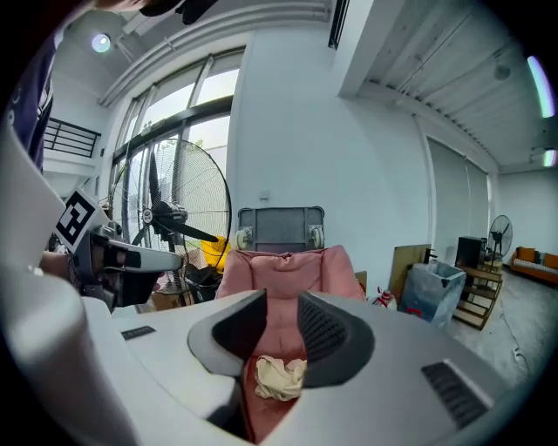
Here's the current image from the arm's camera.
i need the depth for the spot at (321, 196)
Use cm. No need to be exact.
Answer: 117
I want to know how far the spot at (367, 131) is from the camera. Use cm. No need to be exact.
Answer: 110
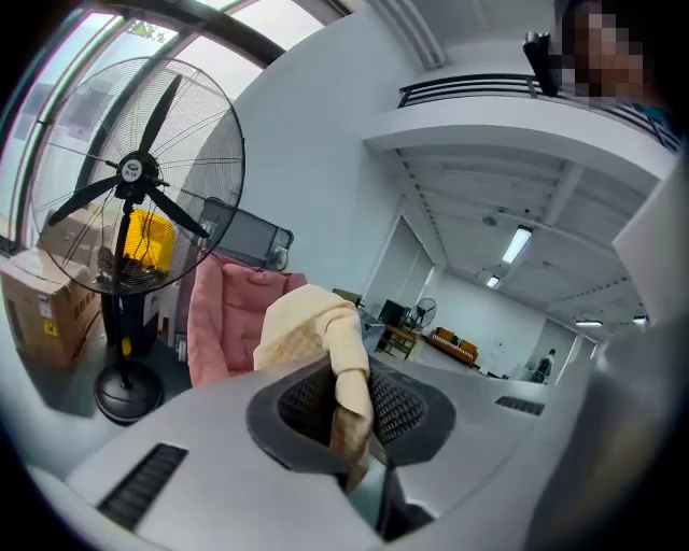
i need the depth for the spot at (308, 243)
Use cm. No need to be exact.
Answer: 160
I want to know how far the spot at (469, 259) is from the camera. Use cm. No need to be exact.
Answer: 408
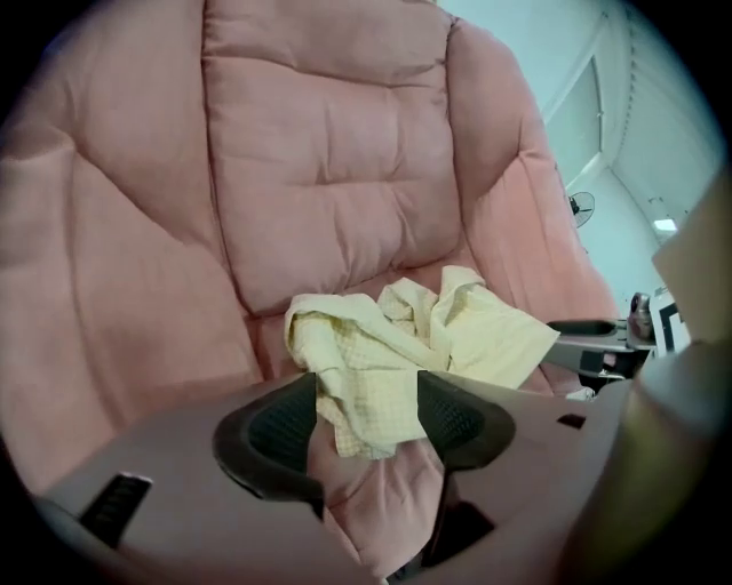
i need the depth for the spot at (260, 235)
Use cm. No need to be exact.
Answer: 15
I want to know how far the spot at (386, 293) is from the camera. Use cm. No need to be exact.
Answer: 25
